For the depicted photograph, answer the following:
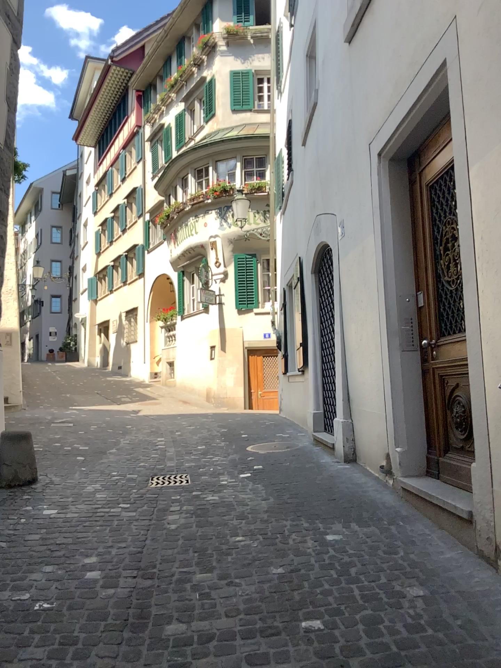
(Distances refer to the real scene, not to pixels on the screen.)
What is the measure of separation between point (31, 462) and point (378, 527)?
3.05 m

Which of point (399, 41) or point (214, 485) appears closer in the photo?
point (399, 41)

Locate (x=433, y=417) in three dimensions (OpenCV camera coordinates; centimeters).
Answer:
(135, 64, 414)

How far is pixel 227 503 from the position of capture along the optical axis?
14.3 ft

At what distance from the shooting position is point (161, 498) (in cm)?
452

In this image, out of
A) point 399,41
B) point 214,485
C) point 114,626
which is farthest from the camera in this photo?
point 214,485

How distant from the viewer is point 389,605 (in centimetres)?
256

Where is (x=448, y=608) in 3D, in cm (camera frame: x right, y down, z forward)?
(89, 125, 252)

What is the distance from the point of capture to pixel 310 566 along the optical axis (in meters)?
3.05

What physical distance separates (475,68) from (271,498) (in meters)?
3.27

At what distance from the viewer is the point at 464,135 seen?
3.03 metres

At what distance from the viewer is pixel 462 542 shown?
323 cm

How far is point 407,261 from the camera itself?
14.9 ft

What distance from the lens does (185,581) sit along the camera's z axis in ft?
9.60

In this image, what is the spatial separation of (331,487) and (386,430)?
661 mm

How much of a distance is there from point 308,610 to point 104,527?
5.85 ft

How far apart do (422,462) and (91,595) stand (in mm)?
2695

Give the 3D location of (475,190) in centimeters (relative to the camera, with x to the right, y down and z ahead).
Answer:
(116, -74, 289)

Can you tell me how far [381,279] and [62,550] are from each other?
3083 mm

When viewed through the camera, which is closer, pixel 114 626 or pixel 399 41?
pixel 114 626

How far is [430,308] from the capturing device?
415 cm

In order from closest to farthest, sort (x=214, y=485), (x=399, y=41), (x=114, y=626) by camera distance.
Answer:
(x=114, y=626), (x=399, y=41), (x=214, y=485)
